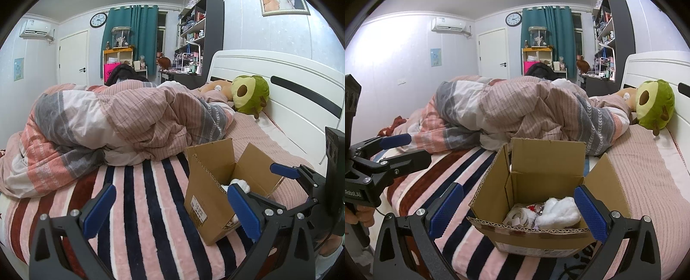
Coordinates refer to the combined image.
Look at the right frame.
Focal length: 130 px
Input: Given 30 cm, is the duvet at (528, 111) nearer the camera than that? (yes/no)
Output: No
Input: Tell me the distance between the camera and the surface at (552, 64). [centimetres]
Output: 224.6 cm
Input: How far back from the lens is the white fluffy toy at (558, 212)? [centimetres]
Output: 19.8 cm
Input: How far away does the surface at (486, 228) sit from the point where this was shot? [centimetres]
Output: 11.6 cm
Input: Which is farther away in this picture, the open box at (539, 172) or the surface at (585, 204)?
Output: The open box at (539, 172)
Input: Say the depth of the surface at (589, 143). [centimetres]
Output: 41.3 cm
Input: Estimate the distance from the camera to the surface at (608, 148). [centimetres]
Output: 40.9 cm
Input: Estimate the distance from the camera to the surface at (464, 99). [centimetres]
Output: 48.5 cm
